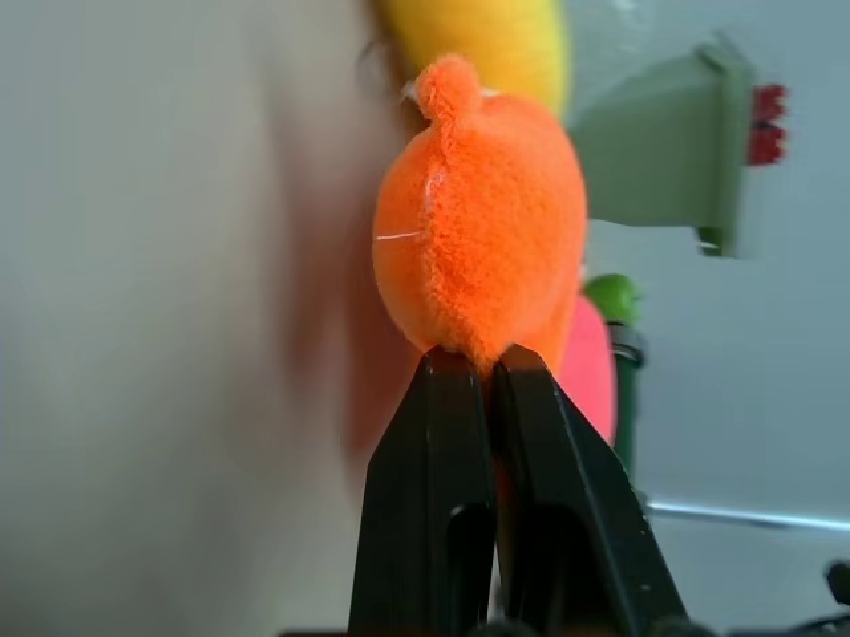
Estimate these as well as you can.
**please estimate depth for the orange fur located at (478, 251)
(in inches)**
I'd estimate 3.4 in.

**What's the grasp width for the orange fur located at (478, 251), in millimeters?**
The orange fur located at (478, 251): about 41 mm.

